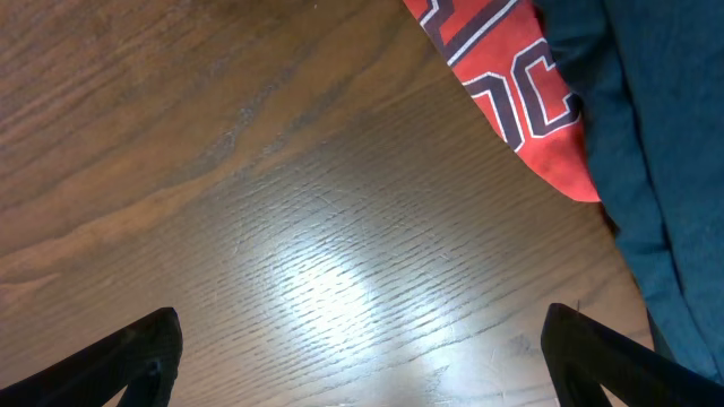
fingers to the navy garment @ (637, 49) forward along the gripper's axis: 10 centimetres
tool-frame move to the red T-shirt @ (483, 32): right by 6 centimetres, up by 7 centimetres, forward by 13 centimetres
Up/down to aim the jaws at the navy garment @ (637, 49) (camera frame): up
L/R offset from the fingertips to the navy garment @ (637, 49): right by 12 centimetres
